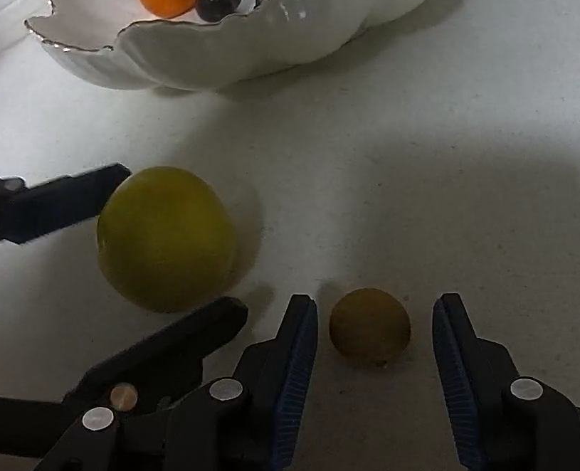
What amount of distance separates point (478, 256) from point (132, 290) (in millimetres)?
110

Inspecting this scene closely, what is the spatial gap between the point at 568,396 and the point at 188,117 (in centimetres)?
19.9

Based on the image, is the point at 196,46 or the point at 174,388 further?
the point at 196,46

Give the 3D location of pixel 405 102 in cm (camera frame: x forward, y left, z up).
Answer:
(17.3, -4.8, 5.6)

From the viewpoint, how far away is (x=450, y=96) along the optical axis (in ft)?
0.551

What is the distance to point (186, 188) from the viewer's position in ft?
0.431

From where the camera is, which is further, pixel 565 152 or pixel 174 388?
pixel 565 152

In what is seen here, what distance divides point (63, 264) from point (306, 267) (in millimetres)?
119

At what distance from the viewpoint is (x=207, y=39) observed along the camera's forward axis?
0.143 meters

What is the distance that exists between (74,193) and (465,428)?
139 millimetres

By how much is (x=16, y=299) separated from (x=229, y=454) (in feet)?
0.561

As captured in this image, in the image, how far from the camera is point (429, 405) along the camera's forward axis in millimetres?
114

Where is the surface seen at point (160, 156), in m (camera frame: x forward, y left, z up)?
(0.202, 0.063, 0.036)

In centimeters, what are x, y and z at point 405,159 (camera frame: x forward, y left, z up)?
(15.9, -4.3, 2.9)

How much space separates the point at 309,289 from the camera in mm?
144

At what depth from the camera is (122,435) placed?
0.074 metres

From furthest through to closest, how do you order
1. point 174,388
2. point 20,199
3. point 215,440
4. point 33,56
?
point 33,56 → point 20,199 → point 174,388 → point 215,440

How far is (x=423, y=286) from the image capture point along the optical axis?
13.3 cm

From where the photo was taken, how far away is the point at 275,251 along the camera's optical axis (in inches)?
6.13

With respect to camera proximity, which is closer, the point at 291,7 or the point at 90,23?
the point at 291,7

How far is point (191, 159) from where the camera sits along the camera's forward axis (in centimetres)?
19.4

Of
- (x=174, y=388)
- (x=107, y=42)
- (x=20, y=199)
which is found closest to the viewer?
(x=174, y=388)

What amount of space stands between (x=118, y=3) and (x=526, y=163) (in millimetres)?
280
